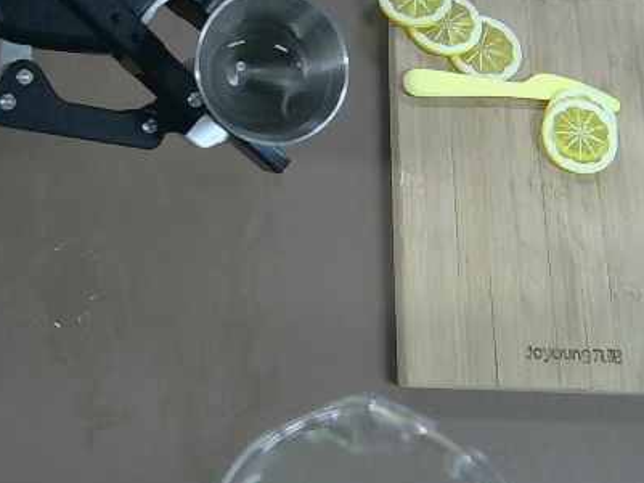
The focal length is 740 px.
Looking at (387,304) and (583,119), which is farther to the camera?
(583,119)

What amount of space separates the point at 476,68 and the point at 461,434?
0.27 m

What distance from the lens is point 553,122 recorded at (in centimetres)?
55.6

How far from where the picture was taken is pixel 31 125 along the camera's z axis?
0.26m

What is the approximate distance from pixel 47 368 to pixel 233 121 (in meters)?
0.29

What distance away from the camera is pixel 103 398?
1.538ft

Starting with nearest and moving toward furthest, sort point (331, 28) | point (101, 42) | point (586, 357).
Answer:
point (331, 28)
point (101, 42)
point (586, 357)

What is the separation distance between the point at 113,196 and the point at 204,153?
0.234ft

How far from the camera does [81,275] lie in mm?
486

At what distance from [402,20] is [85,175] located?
26.1 centimetres

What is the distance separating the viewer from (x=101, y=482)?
456 mm

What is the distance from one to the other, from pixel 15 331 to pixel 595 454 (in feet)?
1.29

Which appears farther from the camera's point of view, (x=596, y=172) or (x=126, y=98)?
(x=596, y=172)

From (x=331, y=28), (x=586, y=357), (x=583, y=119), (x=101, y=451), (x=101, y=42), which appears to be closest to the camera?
(x=331, y=28)

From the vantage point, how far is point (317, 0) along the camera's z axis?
578 mm

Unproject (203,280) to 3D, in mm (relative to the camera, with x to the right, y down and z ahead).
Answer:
(-80, 26, 501)

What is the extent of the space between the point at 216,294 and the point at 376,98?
0.638 ft

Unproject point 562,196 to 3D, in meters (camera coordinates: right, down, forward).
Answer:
(0.176, -0.033, 0.551)

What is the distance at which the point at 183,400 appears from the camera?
1.568 feet

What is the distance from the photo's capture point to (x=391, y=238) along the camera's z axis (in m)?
0.54

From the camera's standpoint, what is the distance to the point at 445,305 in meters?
0.51

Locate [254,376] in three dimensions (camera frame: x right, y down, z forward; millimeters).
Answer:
(-44, 88, 491)

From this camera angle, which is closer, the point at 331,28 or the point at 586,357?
the point at 331,28
